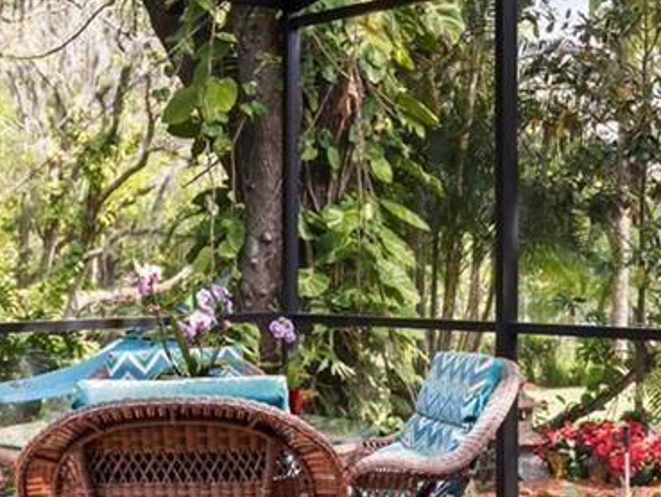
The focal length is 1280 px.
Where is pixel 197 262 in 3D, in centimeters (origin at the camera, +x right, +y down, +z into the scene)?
(-69, 8, 708)

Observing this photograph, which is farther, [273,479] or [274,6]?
[274,6]

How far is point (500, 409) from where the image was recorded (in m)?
4.67

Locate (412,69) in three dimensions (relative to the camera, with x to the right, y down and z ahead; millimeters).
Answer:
(417, -898, 6418)

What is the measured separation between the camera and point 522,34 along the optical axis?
562 cm

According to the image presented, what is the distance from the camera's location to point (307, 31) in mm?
6901

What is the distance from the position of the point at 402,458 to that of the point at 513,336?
1252 mm

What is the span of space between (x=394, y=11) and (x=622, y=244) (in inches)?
74.0

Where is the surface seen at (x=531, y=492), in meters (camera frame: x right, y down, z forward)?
(0.90, 1.10, 5.71)

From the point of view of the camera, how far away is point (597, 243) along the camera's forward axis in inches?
211

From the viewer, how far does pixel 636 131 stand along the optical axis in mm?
5227

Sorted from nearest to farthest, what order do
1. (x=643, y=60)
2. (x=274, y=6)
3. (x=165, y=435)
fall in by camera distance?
(x=165, y=435)
(x=643, y=60)
(x=274, y=6)

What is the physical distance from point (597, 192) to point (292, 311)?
2.05 metres

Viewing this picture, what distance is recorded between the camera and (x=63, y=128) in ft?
25.3

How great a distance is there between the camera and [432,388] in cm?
508

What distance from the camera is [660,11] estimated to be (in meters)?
5.11

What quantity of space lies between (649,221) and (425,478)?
1502 millimetres

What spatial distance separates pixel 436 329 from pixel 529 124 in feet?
3.51

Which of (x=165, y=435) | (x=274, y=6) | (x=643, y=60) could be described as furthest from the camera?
(x=274, y=6)

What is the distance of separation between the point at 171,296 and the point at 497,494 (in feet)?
7.53

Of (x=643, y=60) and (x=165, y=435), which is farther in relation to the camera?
(x=643, y=60)

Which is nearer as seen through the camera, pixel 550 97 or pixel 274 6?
pixel 550 97

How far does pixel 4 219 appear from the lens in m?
7.67
